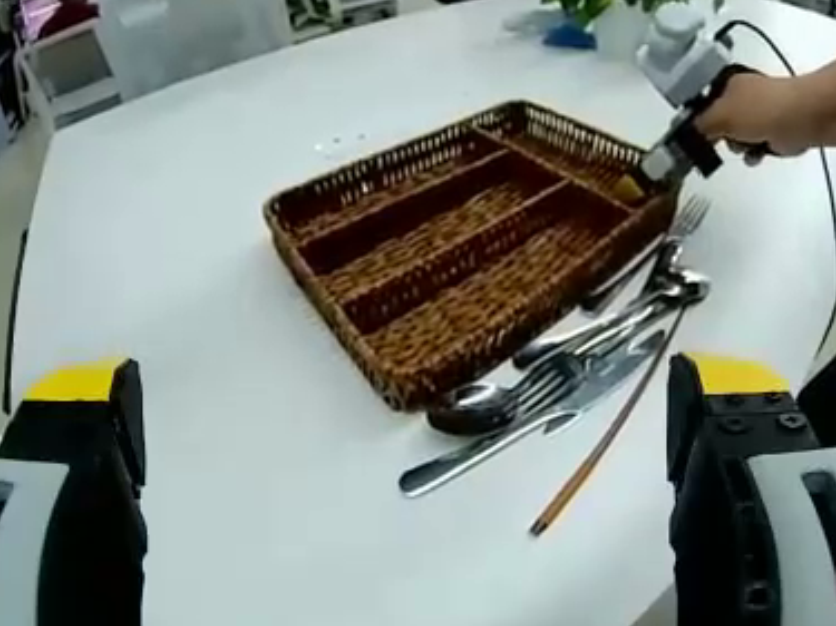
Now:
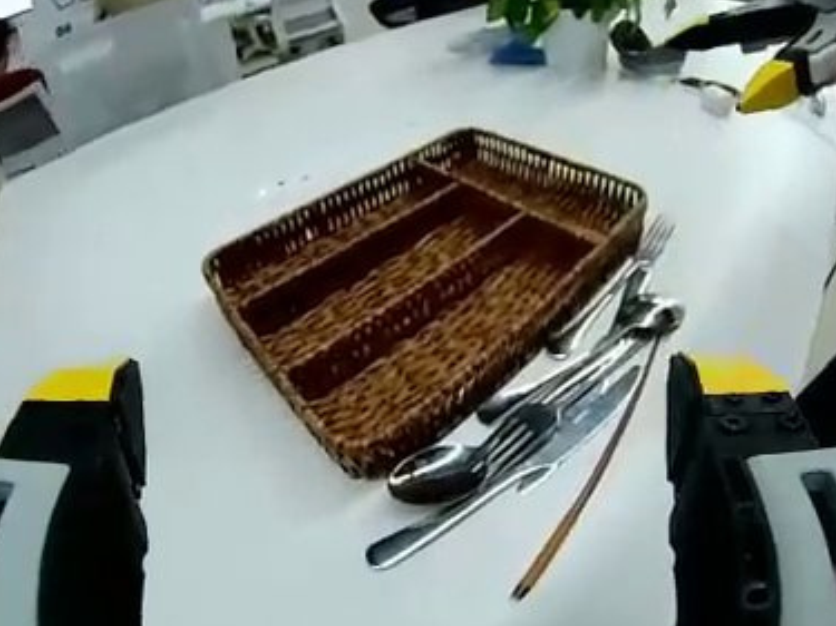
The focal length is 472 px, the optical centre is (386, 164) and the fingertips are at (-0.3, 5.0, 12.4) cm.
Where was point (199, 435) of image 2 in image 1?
[251, 362]
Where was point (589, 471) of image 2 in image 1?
[610, 421]
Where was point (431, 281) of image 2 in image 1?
[478, 235]
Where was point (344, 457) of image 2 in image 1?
[389, 386]
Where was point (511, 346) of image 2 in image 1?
[548, 300]
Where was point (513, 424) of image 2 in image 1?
[545, 370]
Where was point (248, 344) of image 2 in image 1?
[303, 281]
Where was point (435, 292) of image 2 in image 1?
[481, 246]
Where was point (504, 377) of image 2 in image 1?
[540, 327]
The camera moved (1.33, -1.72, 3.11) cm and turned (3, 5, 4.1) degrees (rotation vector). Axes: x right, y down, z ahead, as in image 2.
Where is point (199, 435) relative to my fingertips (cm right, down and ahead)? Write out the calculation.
Match in image 1: (251, 362)
Lens distortion: too large to triangulate
Depth by eye ≈ 28.6 cm
Right of the camera ≈ -13.8 cm
Down from the camera ≈ 20.0 cm
From the fingertips = (right, down, depth) − fingertips = (-13.8, 20.0, 28.6) − (-0.3, 5.0, 12.4) = (-13.5, 15.0, 16.2) cm
Would closing now pinch that exact spot? no
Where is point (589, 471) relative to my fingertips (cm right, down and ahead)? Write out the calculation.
Match in image 1: (610, 421)
Lens distortion: too large to triangulate
Depth by eye ≈ 23.0 cm
Right of the camera ≈ 12.8 cm
Down from the camera ≈ 19.3 cm
From the fingertips = (right, down, depth) − fingertips = (12.8, 19.3, 23.0) − (-0.3, 5.0, 12.4) = (13.1, 14.3, 10.6) cm
Would closing now pinch that exact spot? no
